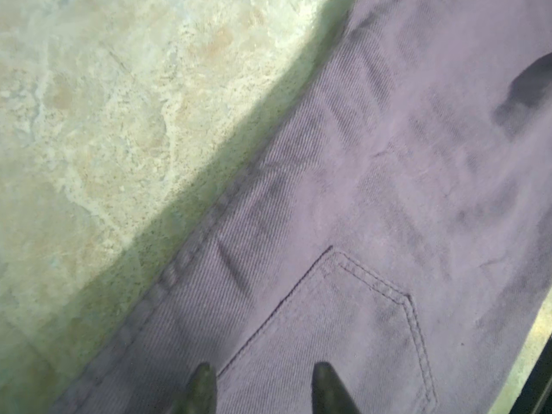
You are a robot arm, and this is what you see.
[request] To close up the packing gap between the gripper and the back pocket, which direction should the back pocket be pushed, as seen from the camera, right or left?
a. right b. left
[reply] b
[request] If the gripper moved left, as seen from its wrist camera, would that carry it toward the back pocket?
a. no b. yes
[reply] a
